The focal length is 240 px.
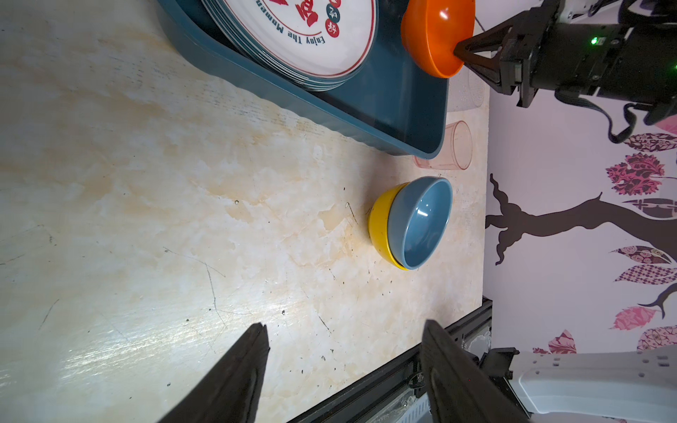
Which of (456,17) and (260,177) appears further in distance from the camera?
(456,17)

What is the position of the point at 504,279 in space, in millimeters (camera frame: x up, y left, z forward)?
(-212, -478, 692)

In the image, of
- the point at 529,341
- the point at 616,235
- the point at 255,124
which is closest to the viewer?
the point at 255,124

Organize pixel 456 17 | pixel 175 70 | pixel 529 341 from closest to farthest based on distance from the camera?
pixel 175 70, pixel 456 17, pixel 529 341

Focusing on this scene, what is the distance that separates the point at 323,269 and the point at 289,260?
2.01 inches

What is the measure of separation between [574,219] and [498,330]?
35.6 cm

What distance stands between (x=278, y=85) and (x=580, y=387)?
476 millimetres

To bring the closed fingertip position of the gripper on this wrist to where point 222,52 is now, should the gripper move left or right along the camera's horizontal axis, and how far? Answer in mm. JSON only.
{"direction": "left", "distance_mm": 75}

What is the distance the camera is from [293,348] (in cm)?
27.2

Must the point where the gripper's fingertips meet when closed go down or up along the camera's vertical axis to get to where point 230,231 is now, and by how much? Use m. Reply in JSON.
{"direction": "up", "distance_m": 0.025}

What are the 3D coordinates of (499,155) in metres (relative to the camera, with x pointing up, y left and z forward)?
(0.130, -0.476, 0.708)

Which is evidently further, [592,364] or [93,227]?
[592,364]

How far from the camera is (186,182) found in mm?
201

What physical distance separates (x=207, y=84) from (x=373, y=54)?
0.24 m

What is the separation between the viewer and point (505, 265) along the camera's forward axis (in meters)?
0.69

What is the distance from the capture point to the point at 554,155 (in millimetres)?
614

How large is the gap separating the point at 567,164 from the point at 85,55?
863 mm

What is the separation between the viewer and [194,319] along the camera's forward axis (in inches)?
8.15

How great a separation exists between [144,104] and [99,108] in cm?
2.6

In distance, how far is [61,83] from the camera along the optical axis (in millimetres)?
155

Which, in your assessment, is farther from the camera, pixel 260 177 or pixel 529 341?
pixel 529 341

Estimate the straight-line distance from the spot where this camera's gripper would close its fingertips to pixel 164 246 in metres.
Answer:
0.17

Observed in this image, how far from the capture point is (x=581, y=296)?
22.43 inches

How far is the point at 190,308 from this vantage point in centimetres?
20.5

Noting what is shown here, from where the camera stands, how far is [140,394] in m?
0.18

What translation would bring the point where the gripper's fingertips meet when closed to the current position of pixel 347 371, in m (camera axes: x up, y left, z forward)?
(-0.170, -0.010, 0.234)

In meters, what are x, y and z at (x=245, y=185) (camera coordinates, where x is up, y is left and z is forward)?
(0.015, 0.095, 0.234)
